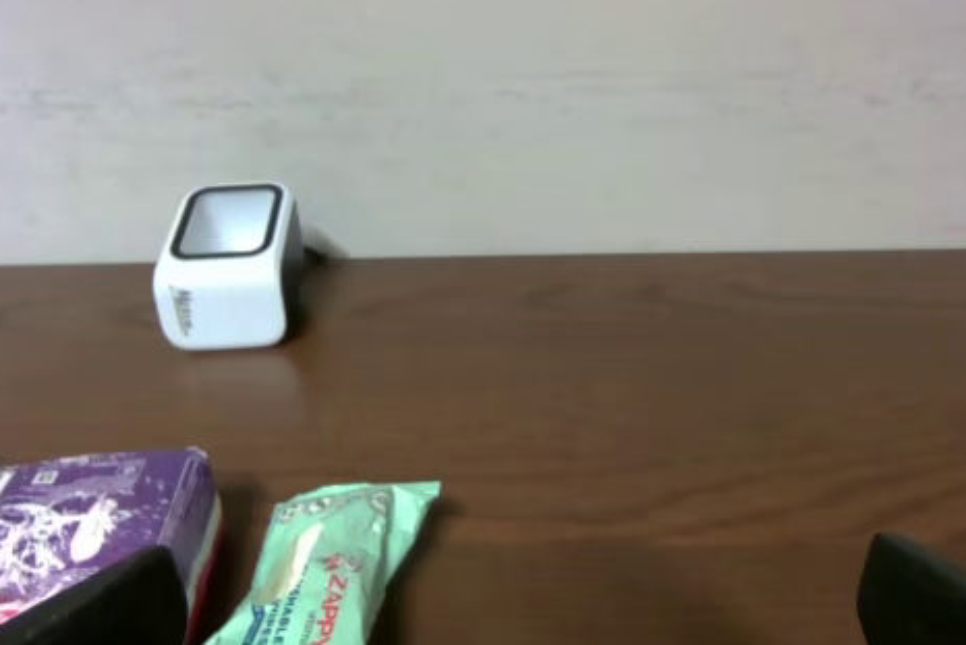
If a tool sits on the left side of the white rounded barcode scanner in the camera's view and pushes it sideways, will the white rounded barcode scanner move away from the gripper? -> No
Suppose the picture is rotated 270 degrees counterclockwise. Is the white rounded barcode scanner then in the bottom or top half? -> Top
